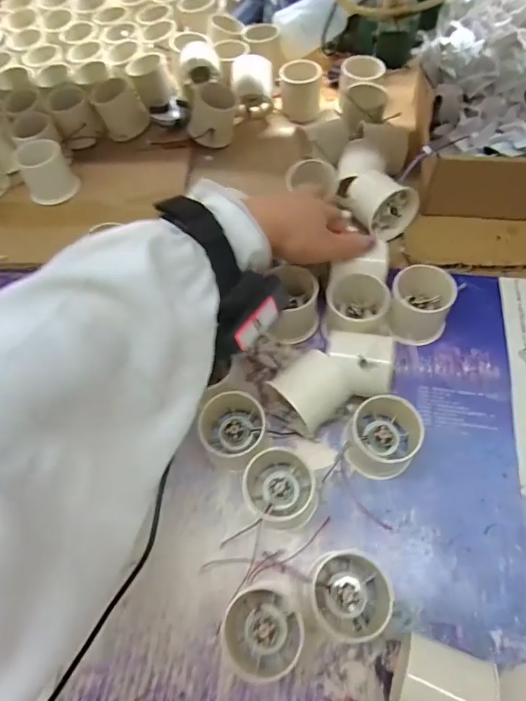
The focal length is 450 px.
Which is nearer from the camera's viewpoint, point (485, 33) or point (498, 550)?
point (498, 550)

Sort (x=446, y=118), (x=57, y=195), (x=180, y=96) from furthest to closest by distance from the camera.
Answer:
(x=180, y=96)
(x=57, y=195)
(x=446, y=118)

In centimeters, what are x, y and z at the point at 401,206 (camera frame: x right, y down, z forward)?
(13.9, -14.5, 44.9)

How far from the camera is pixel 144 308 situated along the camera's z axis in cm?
24.0

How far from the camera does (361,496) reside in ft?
1.15

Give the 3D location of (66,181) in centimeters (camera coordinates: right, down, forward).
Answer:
(-23.3, -20.1, 53.1)

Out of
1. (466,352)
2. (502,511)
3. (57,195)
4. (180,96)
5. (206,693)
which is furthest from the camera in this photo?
(180,96)

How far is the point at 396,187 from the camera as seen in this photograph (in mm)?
437

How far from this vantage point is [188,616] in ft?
1.06

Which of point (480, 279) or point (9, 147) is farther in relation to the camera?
point (9, 147)

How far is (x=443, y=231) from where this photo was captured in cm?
46.2

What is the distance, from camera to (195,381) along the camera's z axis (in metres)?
0.27

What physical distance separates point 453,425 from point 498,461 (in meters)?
0.04

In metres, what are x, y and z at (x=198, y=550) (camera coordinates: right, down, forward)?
(-0.049, 0.153, 0.341)

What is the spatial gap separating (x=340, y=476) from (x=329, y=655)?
0.12 m

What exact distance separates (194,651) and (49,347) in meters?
0.24

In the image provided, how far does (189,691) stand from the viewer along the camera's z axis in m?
0.30

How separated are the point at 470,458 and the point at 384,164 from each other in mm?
313

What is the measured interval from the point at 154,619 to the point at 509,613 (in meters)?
0.25

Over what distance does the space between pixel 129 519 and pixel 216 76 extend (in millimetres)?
534

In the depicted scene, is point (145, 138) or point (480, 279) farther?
point (145, 138)

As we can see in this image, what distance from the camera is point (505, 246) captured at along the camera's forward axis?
1.478ft

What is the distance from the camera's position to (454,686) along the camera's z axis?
259mm
